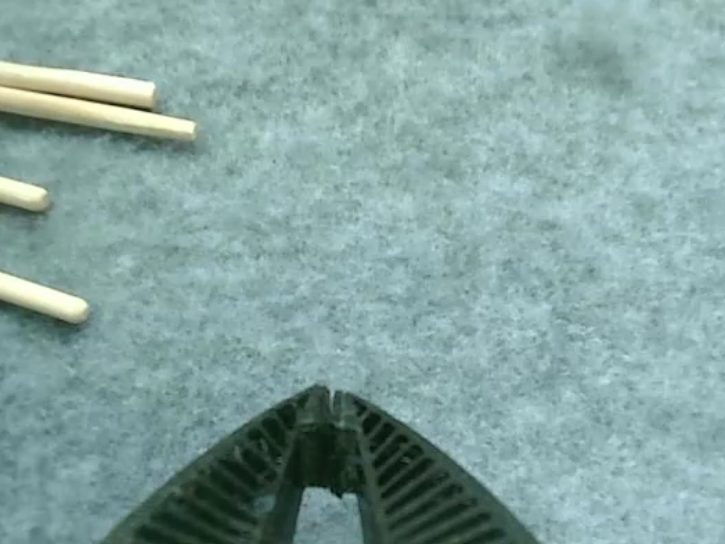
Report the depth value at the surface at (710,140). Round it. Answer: Around 16cm
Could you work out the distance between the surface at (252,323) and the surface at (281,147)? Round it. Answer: Around 4cm
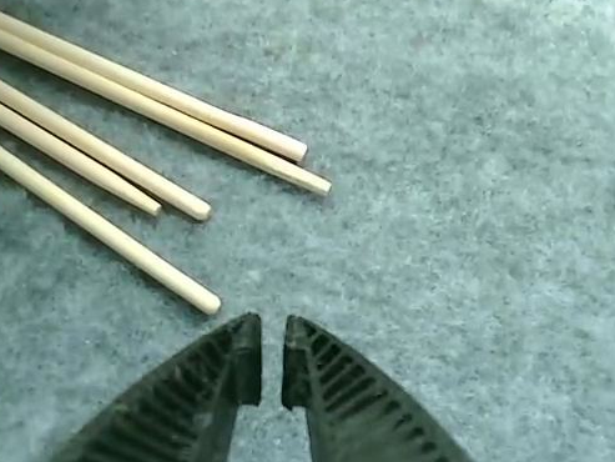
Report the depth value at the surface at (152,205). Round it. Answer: Around 16cm
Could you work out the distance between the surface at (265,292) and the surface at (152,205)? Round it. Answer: Around 4cm
